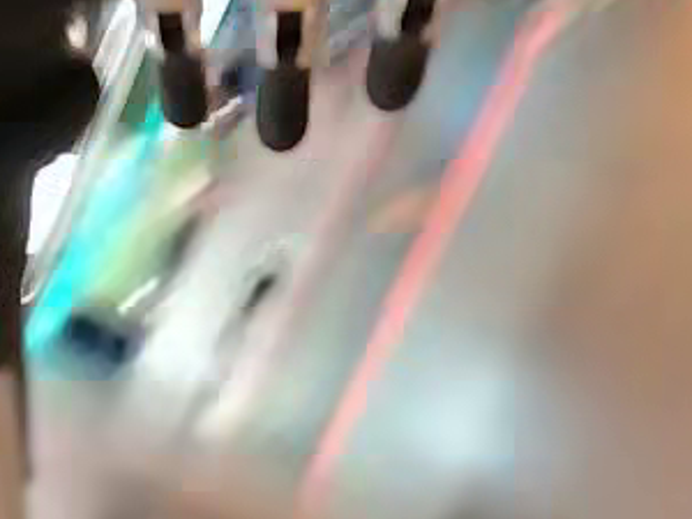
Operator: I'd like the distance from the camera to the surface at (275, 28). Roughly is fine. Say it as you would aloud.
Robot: One hundred eighty-three millimetres
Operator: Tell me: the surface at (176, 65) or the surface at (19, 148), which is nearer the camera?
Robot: The surface at (19, 148)
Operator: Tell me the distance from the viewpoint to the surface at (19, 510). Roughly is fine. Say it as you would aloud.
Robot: One hundred twenty millimetres
